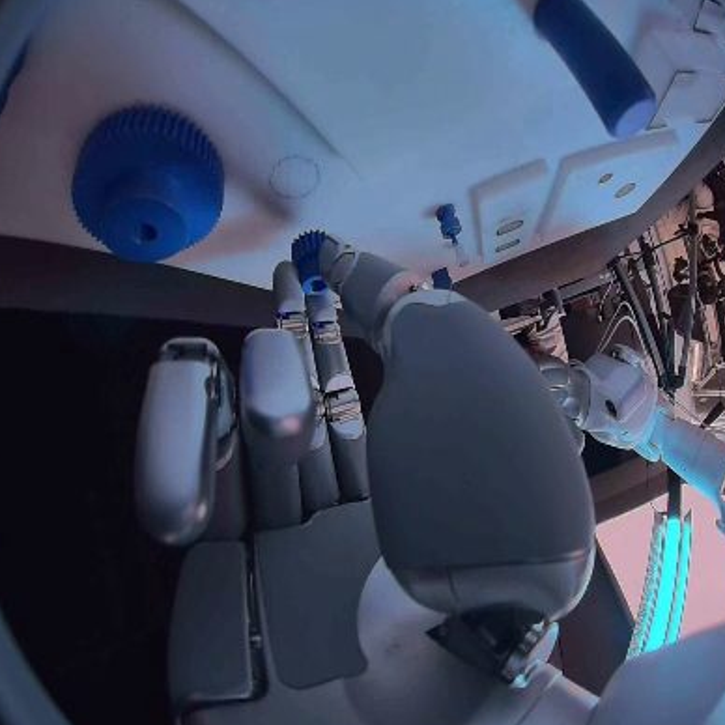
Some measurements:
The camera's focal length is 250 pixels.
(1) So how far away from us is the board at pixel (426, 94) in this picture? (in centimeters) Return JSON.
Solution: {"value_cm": 6.5}
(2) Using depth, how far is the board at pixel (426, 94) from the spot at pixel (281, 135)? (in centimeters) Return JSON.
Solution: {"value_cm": 5.4}
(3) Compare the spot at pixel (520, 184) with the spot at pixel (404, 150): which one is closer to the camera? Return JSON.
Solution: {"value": "spot at pixel (404, 150)"}
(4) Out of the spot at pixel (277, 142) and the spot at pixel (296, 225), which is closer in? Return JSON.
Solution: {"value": "spot at pixel (277, 142)"}
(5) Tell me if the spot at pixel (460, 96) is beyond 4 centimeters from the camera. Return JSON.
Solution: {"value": true}
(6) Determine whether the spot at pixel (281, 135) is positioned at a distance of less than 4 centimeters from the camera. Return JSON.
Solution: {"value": false}
